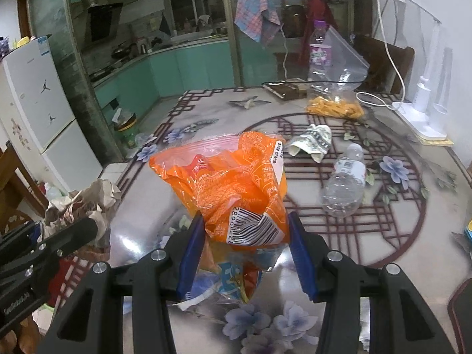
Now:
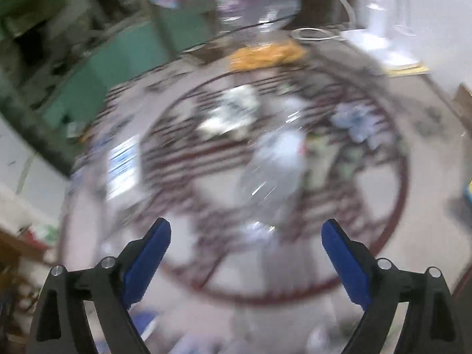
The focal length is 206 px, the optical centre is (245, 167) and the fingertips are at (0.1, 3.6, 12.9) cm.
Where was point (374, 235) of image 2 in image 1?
[399, 243]
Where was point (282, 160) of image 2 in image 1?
[357, 176]
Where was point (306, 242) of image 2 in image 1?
[356, 237]
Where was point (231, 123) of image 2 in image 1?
[314, 148]
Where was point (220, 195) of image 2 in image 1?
[301, 196]
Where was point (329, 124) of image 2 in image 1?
[377, 167]
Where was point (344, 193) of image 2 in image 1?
[384, 212]
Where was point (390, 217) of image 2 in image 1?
[410, 235]
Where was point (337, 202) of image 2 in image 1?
[379, 216]
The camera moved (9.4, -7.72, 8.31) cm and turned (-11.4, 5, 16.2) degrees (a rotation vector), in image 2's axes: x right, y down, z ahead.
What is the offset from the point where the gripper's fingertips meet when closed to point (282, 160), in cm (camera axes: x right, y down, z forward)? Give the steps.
Match in image 1: (357, 176)
Lens distortion: large, but it has little effect on this depth
Without the rotation = (357, 176) rotated by (11.4, -5, -16.2) degrees = (330, 107)
Disparity in y = 107 - 160 = -53 px
Pixels from centre = 107 - 167 = -60 px
Depth = (focal length · move down - pixels from centre · move ahead) / disparity = (206 · (-7.72) - (-60) · 8.31) / (-53) = (-1590.32 - (-498.6)) / (-53) = -1091.72 / (-53) = 20.6 cm
Right of the camera = (x - centre x) · depth / focal length = (282 - 245) · 20.6 / 206 = 3.7 cm
Down from the camera = (y - centre y) · depth / focal length = (160 - 167) · 20.6 / 206 = -0.7 cm
From the fingertips = (right, down, depth) - fingertips = (3.7, -0.7, 20.6) - (0.1, 3.6, 12.9) = (3.6, -4.3, 7.7) cm
If I closed now, would that point be between the fingertips? no
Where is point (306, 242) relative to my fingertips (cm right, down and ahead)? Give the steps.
Match in image 1: (356, 237)
Lens distortion: large, but it has little effect on this depth
Without the rotation = (356, 237) rotated by (11.4, -5, -16.2) degrees = (339, 164)
Disparity in y = 164 - 242 = -78 px
Pixels from centre = 164 - 167 = -3 px
Depth = (focal length · move down - pixels from centre · move ahead) / disparity = (206 · (-7.72) - (-3) · 8.31) / (-78) = (-1590.32 - (-24.93)) / (-78) = -1565.39 / (-78) = 20.1 cm
Right of the camera ≈ 6.4 cm
Down from the camera ≈ 8.0 cm
From the fingertips = (right, down, depth) - fingertips = (6.4, 8.0, 20.1) - (0.1, 3.6, 12.9) = (6.3, 4.4, 7.2) cm
If I closed now, would that point be between the fingertips? no
